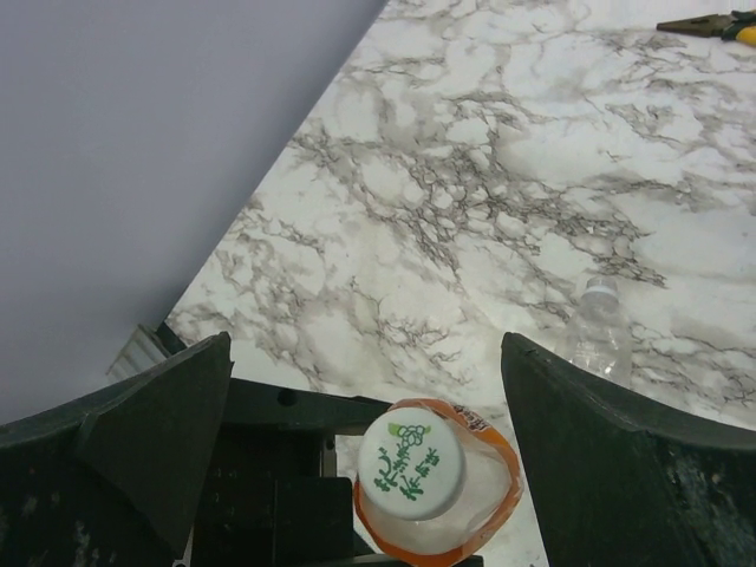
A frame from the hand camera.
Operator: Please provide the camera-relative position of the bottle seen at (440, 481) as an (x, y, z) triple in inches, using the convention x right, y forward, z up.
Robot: (0.6, 4.8, -2.0)
